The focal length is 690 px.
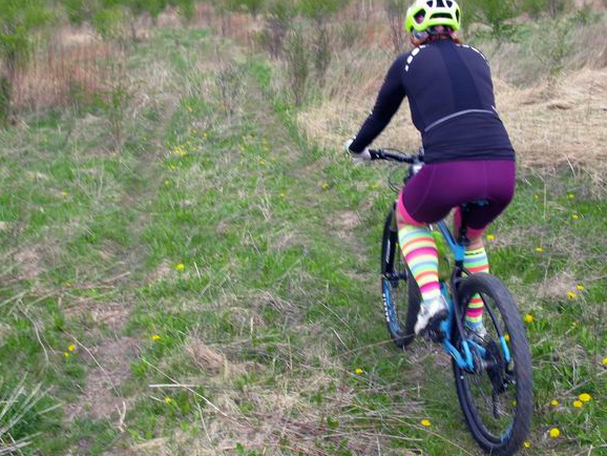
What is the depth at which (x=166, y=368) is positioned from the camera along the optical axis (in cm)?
388

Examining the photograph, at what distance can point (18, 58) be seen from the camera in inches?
425

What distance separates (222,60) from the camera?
15548 millimetres

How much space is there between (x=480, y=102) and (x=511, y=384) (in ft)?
4.10

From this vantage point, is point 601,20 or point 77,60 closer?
point 77,60

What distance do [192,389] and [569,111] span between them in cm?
681

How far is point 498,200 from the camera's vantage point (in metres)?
3.03

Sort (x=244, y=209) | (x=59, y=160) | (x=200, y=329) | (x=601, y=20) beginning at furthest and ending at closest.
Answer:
(x=601, y=20), (x=59, y=160), (x=244, y=209), (x=200, y=329)

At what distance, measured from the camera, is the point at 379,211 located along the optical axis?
6.19 metres

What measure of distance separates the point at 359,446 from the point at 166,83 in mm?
10371

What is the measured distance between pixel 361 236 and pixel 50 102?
6.95m

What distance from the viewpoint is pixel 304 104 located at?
410 inches

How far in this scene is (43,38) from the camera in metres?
13.1

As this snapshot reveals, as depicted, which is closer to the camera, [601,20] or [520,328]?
[520,328]

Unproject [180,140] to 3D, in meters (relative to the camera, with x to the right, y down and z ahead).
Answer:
(-1.59, -1.14, 8.98)

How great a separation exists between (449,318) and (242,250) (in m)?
2.47

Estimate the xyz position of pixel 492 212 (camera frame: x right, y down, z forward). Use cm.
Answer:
(86, -7, 311)

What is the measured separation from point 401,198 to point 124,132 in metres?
6.43

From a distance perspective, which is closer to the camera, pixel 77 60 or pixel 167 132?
pixel 167 132

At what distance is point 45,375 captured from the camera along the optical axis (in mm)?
3900

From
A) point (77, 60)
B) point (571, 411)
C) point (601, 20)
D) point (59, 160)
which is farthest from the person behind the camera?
point (601, 20)

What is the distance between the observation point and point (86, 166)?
787cm

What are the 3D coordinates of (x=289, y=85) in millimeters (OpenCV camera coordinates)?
(-228, -2308, 11160)
